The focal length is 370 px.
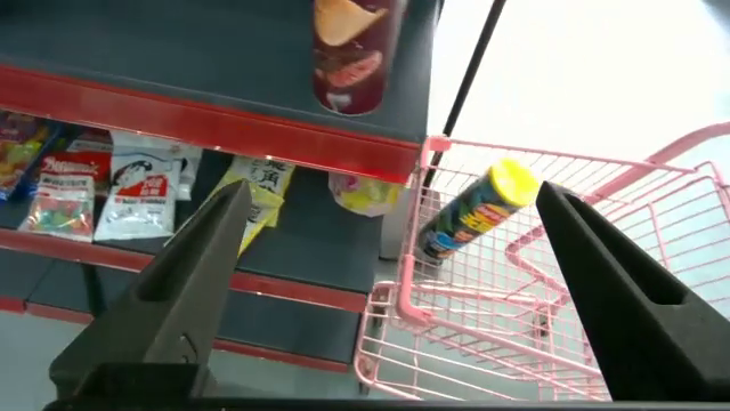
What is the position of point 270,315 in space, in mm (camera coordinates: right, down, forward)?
(-251, 296, 1025)

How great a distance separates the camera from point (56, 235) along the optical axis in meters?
0.67

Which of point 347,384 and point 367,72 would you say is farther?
point 347,384

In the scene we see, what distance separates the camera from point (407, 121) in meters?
0.33

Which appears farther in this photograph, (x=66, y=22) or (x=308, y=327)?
(x=308, y=327)

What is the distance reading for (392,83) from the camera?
0.35 meters

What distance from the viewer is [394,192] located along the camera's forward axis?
71.9 cm

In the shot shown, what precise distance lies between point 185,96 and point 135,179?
47.2 cm

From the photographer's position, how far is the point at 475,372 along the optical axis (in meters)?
1.14

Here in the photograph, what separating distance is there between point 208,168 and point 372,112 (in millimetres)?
556

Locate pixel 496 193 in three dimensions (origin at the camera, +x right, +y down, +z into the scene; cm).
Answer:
(16.3, -1.7, 45.7)

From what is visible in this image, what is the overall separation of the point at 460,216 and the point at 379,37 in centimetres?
31.9

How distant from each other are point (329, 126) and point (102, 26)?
243 mm

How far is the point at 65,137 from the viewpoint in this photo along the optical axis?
2.502ft

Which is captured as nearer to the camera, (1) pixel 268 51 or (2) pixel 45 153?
(1) pixel 268 51

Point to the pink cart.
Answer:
(392,331)

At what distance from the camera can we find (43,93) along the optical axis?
32.5 centimetres

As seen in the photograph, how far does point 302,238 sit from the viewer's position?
722 millimetres
